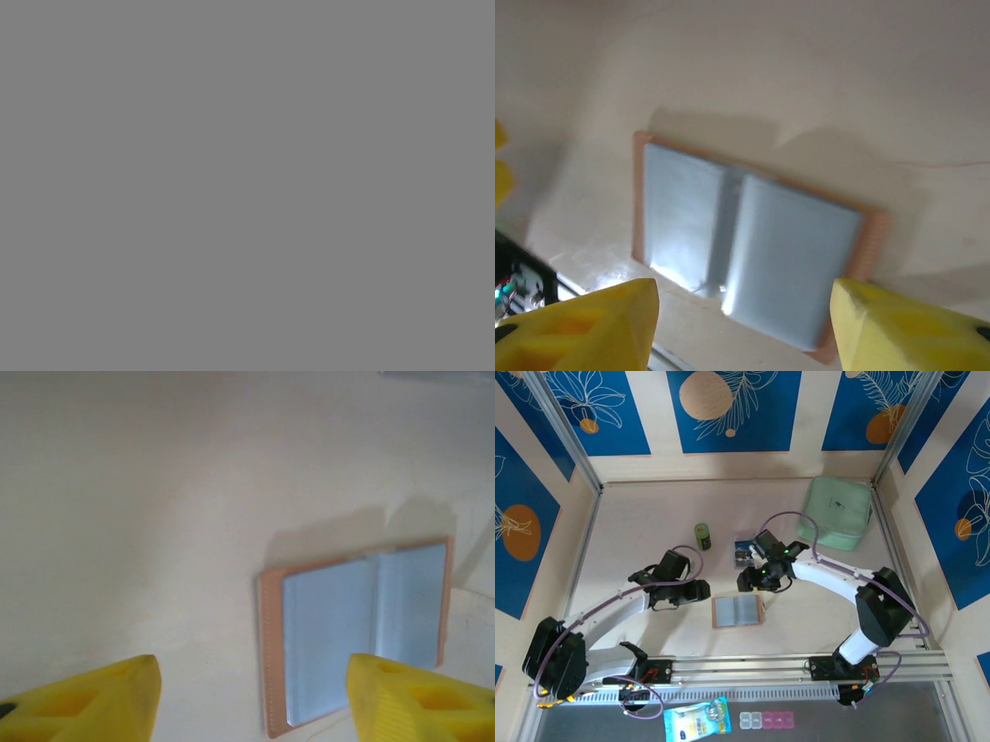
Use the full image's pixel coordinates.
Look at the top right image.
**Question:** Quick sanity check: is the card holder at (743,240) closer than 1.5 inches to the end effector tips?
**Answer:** No

